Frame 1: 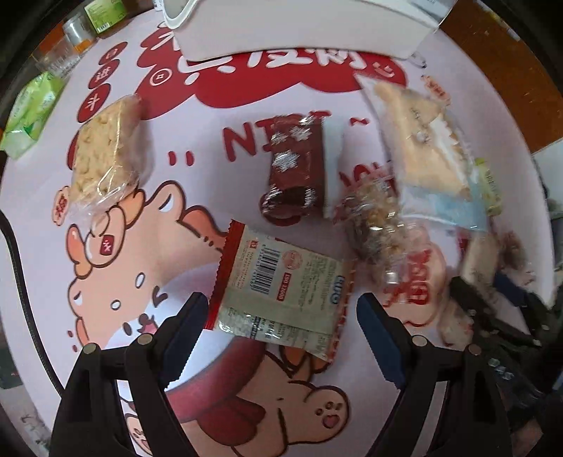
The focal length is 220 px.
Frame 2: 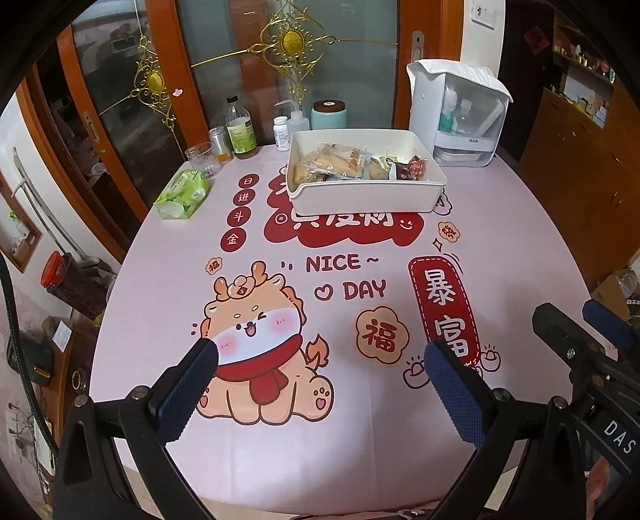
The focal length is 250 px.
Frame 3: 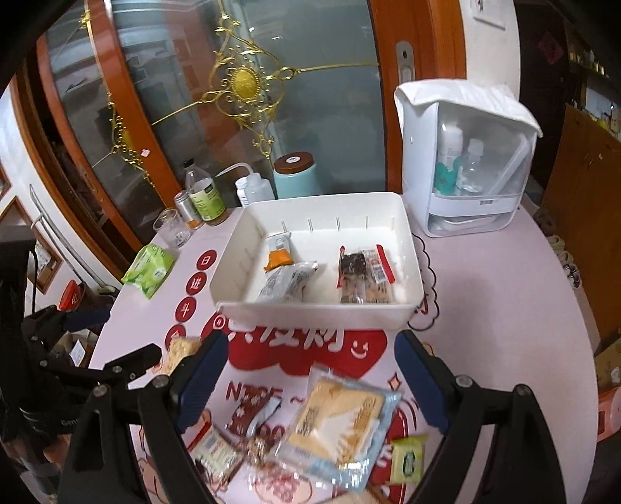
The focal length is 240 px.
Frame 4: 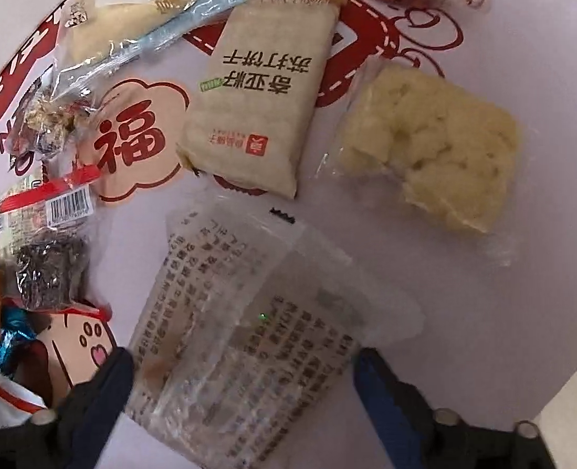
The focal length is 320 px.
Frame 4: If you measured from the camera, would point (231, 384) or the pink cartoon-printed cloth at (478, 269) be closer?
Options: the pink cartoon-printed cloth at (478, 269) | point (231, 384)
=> point (231, 384)
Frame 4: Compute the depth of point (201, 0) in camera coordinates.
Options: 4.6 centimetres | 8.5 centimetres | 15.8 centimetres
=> 15.8 centimetres
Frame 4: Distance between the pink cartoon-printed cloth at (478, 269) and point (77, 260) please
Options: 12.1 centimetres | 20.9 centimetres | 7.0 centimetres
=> 20.9 centimetres
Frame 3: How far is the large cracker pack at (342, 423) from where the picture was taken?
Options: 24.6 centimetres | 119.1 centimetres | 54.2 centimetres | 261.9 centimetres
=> 24.6 centimetres
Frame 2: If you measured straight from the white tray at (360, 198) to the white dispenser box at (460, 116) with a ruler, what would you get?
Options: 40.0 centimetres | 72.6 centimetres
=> 40.0 centimetres
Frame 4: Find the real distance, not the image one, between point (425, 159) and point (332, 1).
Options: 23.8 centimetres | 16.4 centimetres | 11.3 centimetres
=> 11.3 centimetres
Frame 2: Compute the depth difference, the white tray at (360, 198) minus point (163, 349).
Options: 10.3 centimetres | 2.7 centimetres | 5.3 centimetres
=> 10.3 centimetres
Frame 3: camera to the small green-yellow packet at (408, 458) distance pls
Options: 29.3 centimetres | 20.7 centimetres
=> 20.7 centimetres
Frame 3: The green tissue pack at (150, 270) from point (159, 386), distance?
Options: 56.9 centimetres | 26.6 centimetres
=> 56.9 centimetres
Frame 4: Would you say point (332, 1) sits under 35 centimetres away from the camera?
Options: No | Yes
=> Yes
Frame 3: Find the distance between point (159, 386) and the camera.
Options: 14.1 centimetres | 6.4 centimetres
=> 6.4 centimetres
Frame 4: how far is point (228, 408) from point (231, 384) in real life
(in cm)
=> 1.0 centimetres
